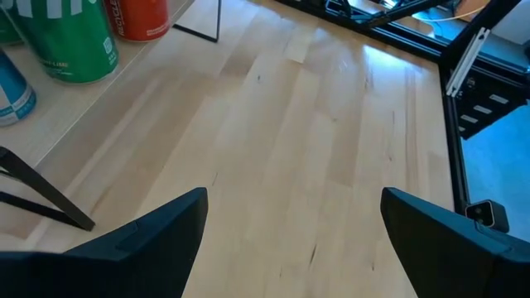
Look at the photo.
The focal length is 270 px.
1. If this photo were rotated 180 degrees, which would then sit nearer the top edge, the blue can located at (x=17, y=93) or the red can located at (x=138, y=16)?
the blue can
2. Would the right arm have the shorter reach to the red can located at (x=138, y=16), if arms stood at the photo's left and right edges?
no
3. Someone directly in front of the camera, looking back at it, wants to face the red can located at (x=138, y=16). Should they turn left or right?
right
